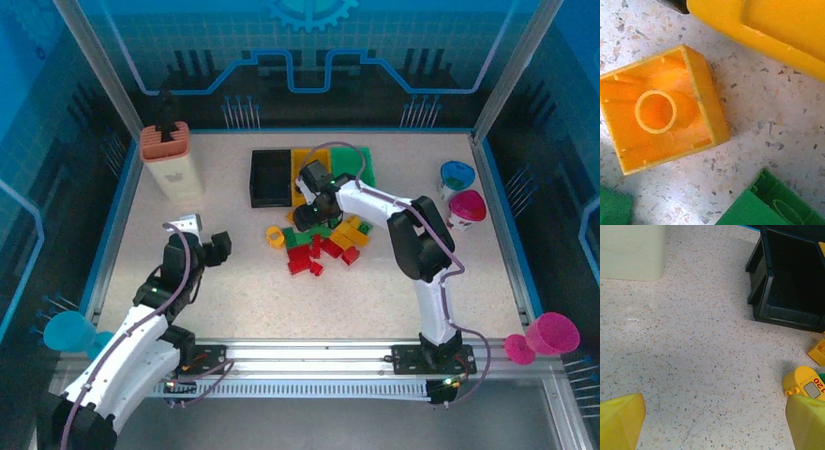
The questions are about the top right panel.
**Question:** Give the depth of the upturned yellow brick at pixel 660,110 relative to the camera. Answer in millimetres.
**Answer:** About 112 millimetres

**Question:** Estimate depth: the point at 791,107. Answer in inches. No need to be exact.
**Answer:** About 4 inches

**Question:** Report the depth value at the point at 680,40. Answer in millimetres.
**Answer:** About 125 millimetres

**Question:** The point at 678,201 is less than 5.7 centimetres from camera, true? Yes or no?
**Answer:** No

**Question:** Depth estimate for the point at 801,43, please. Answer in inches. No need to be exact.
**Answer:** About 3 inches

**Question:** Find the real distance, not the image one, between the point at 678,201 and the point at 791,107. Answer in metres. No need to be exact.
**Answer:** About 0.06 metres

